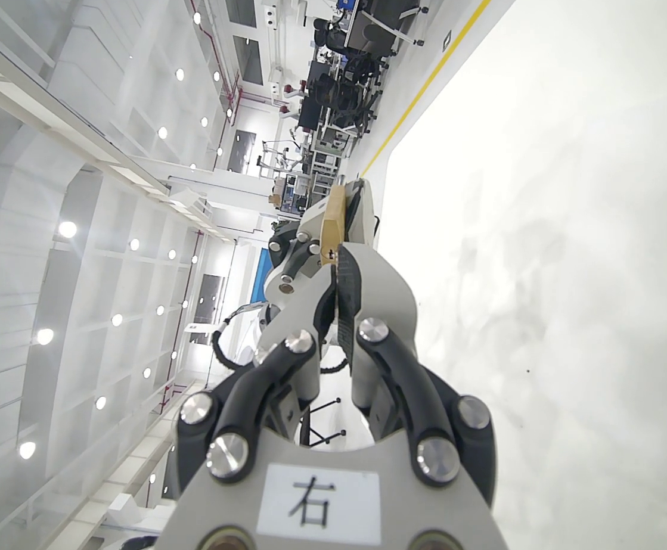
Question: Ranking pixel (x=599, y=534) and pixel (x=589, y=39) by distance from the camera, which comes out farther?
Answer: I'd go with pixel (x=589, y=39).

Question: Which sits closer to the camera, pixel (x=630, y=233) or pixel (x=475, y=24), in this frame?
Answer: Pixel (x=630, y=233), I think.

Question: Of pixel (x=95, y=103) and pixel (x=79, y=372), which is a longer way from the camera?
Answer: Pixel (x=79, y=372) is farther.

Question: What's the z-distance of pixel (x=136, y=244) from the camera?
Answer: I'd say 14.7 feet.

